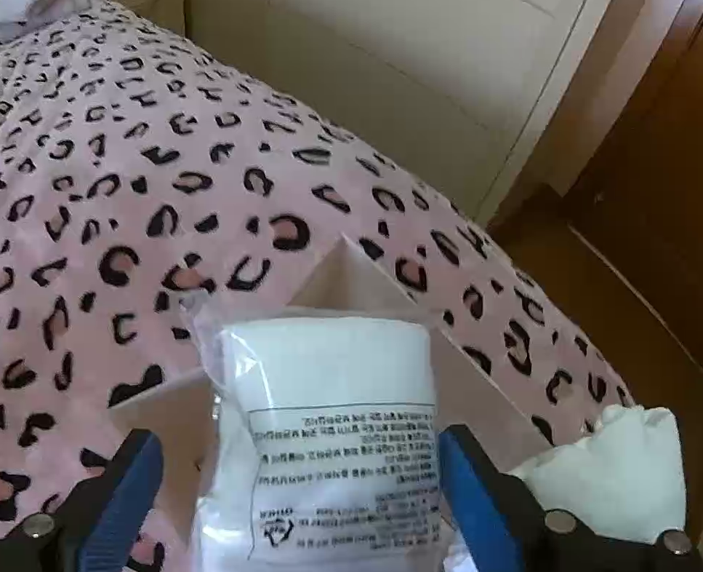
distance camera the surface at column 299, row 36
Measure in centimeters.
Close to 108.7 cm.

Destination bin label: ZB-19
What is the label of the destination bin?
The destination bin is labelled ZB-19.

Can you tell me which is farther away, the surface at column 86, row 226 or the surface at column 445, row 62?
The more distant is the surface at column 445, row 62.

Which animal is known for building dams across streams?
The beaver.

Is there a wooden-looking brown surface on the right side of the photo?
Yes, there is.

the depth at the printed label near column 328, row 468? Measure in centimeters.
It's roughly 9.3 cm from the lens.

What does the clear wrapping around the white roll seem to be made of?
It seems to be made of thin, see-through plastic.

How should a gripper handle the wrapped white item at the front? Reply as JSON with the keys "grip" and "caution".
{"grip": "close gently on both sides of the roll", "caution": "avoid tearing the wrapping or squashing the roll"}

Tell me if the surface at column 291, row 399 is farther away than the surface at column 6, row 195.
No

